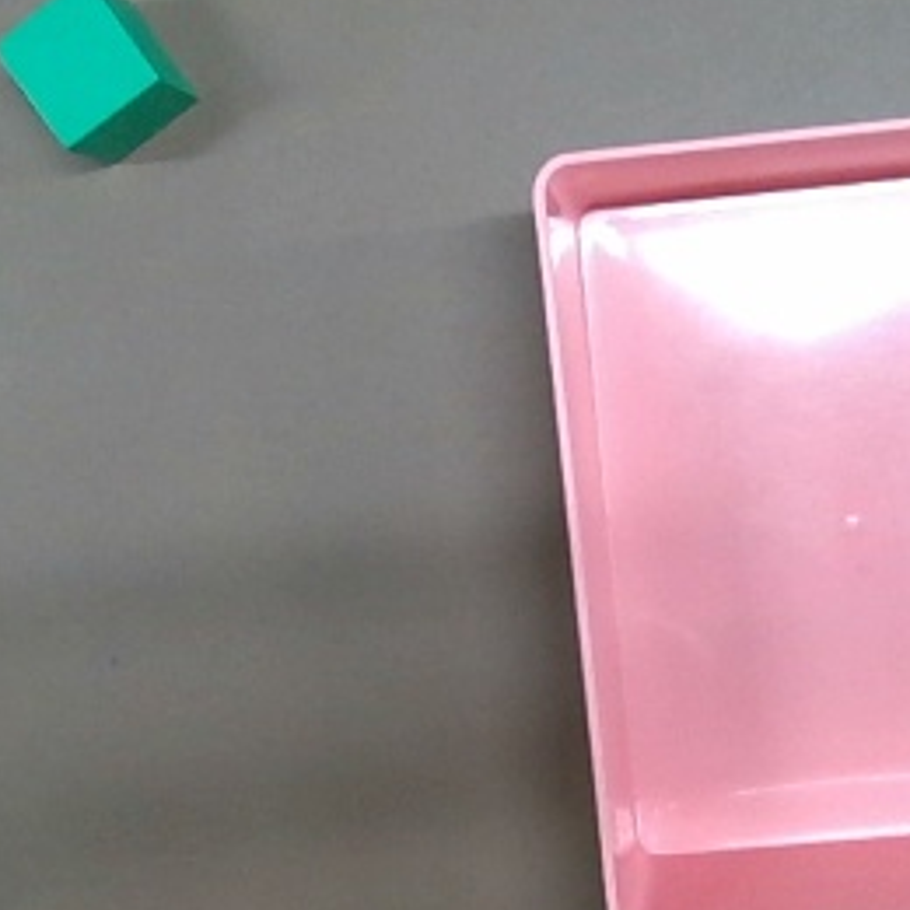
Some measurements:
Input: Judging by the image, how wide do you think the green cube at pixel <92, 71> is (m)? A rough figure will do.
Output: 0.05 m
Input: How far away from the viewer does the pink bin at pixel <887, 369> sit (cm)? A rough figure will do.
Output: 60 cm
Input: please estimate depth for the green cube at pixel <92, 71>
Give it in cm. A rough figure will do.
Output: 53 cm
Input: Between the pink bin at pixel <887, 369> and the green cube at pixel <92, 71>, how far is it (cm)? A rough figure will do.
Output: 35 cm
